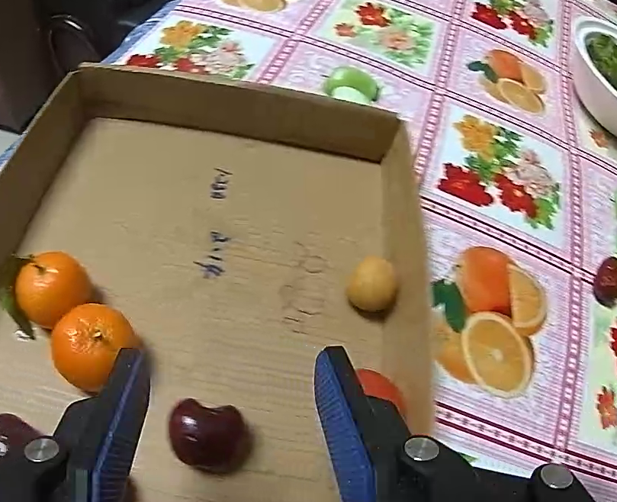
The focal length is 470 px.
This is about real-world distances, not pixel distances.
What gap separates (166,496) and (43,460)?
0.381ft

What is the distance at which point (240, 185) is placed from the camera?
26.2cm

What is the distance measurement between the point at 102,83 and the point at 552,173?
12.65 inches

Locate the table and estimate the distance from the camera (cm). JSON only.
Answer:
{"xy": [520, 165], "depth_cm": 31.8}

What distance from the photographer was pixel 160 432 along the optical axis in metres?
0.179

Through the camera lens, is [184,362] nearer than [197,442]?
No

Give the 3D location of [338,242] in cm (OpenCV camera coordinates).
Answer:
(1.6, -0.4, 25.2)

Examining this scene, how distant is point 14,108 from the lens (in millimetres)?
1199

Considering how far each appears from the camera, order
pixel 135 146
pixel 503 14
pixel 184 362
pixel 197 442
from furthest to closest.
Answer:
1. pixel 503 14
2. pixel 135 146
3. pixel 184 362
4. pixel 197 442

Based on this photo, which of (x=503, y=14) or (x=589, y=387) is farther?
(x=503, y=14)

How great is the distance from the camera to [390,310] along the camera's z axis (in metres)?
0.230

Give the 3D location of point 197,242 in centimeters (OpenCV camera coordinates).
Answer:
(-5.7, -0.4, 23.5)

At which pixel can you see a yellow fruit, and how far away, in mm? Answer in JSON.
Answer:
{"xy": [371, 284], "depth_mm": 221}

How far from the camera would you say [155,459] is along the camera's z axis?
0.172 metres

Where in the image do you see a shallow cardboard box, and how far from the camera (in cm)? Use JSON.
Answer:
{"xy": [239, 108], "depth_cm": 27.1}

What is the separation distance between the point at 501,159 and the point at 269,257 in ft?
0.633

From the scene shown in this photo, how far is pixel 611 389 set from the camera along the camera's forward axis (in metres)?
0.230

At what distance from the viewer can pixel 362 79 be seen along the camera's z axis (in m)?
0.344

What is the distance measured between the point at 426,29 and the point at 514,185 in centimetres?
19.0

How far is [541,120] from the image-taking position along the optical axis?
0.355 m
